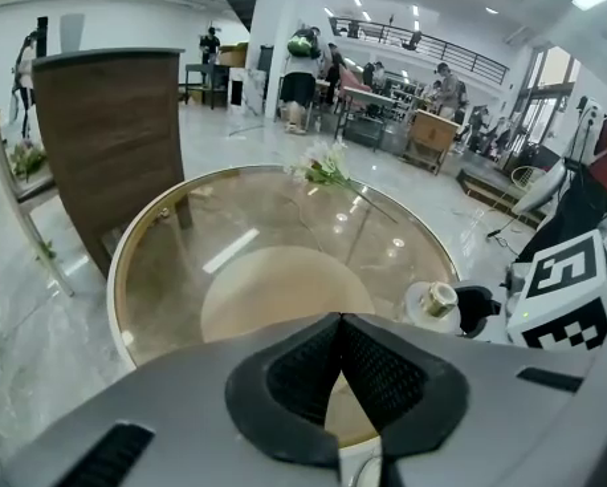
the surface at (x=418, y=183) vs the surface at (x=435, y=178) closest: the surface at (x=418, y=183)
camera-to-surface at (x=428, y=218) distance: 1.38 meters
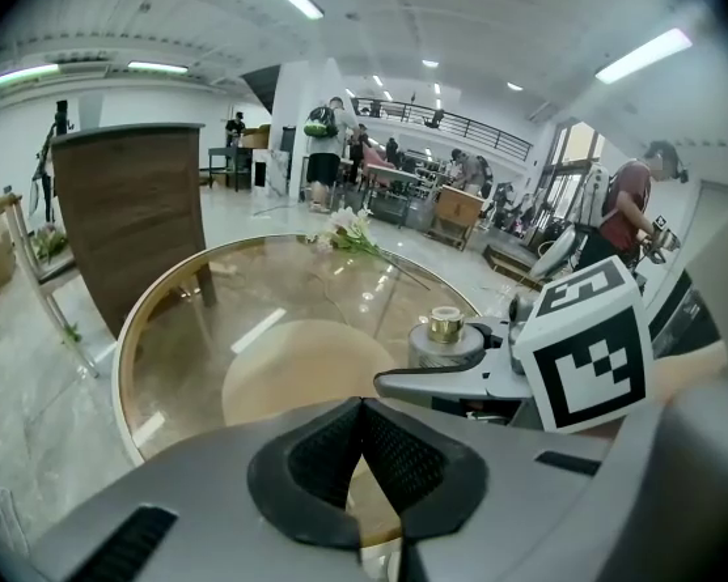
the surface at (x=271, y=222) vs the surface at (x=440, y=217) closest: the surface at (x=271, y=222)
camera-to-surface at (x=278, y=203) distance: 2.67 meters
